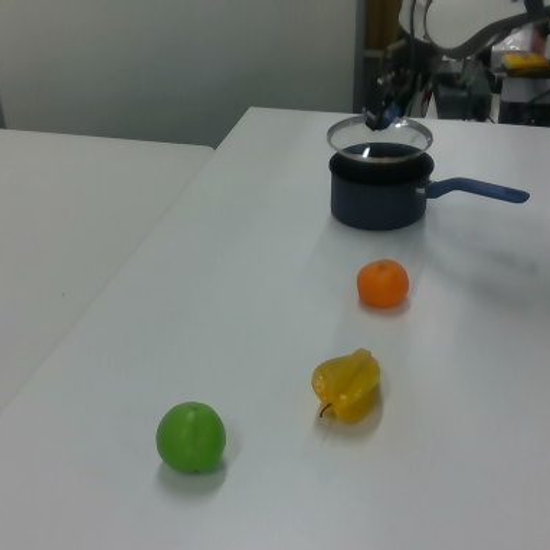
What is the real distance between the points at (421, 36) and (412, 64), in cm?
5.0
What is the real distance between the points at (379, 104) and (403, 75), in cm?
5.4
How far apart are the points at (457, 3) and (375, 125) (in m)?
0.322
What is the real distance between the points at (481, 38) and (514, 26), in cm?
4.4
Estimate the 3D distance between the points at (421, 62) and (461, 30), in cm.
19.5
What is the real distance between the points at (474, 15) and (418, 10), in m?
0.164
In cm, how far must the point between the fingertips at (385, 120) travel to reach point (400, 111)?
3.2
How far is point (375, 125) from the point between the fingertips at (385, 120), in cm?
3.9
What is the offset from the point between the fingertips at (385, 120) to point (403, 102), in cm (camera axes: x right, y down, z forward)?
2.9, -2.6, -0.6
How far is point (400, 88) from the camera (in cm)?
133.1
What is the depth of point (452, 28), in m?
1.091
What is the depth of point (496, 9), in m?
1.052
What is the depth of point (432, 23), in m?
1.109
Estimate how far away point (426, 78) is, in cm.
138.1
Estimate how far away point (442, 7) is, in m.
1.091
